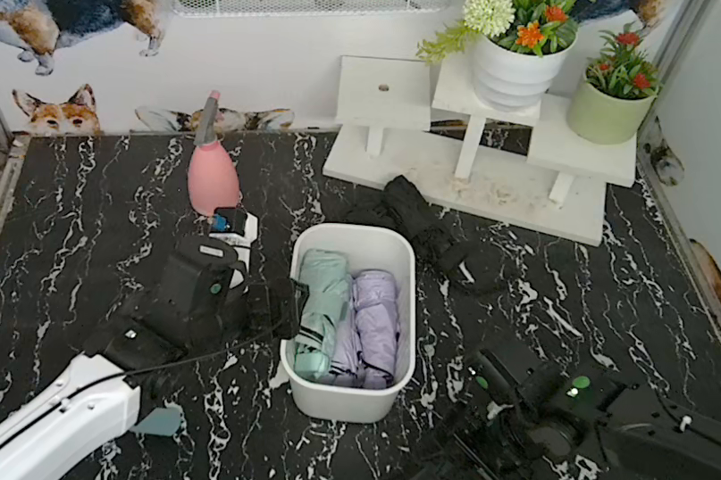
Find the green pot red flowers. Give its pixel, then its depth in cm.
(610, 99), 93.7 cm
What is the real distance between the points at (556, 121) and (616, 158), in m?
0.107
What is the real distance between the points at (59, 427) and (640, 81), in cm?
84.4
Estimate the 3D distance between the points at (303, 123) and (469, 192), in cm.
33.7
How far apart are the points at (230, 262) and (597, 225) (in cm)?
72.8
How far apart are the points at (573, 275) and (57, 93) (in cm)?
93.1
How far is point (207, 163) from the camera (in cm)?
105.8
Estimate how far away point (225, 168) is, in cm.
107.9
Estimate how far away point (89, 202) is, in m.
1.151
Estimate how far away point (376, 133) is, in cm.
116.0
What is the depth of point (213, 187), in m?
1.090
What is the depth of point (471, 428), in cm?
75.6
